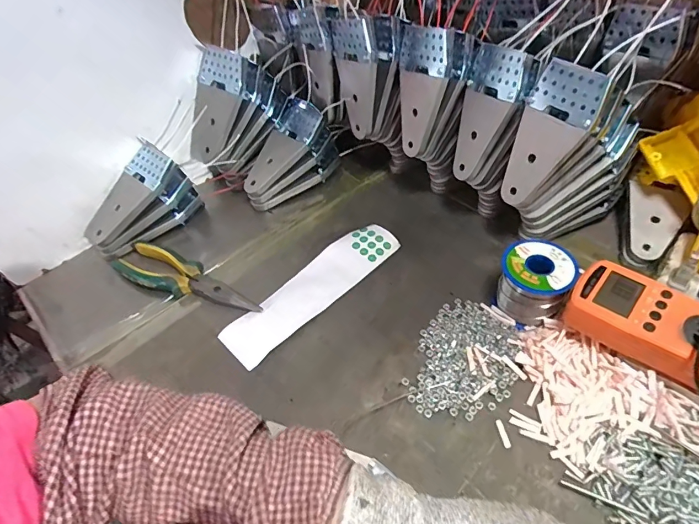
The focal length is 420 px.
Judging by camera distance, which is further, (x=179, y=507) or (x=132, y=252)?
(x=132, y=252)

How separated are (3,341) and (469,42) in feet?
2.34

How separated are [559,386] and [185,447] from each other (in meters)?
0.30

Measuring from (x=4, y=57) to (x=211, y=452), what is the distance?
28.6 cm

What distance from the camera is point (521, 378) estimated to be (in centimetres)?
37.7

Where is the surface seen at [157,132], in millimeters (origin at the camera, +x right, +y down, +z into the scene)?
(-245, -165, 536)

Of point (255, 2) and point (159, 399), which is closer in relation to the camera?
point (159, 399)

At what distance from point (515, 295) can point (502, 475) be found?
0.16 m

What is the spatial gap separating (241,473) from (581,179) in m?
0.42

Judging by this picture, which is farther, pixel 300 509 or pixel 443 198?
pixel 443 198

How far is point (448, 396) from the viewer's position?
372mm

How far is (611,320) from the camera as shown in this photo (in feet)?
1.13

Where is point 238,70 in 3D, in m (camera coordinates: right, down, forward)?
(-0.133, -0.229, 0.503)

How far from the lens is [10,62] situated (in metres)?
0.29

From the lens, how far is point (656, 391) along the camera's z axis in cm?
33.9

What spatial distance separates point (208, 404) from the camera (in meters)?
0.26

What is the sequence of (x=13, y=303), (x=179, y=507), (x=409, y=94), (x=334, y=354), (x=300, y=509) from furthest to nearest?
(x=13, y=303) → (x=409, y=94) → (x=334, y=354) → (x=179, y=507) → (x=300, y=509)

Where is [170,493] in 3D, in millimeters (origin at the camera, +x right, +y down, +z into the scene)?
(-96, 124, 225)

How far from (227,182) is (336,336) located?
30.1 cm

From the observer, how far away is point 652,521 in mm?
297

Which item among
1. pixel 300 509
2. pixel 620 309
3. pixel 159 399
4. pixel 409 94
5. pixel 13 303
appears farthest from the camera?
pixel 13 303

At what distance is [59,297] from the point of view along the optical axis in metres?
0.50

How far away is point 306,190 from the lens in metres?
0.58
